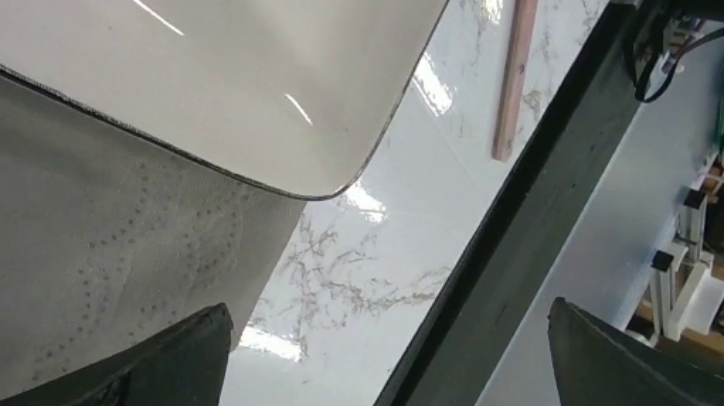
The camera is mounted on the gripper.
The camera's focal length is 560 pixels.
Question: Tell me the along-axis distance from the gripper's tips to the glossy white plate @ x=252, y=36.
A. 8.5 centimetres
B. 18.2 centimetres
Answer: A.

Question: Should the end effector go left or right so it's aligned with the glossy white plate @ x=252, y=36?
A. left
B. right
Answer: A.

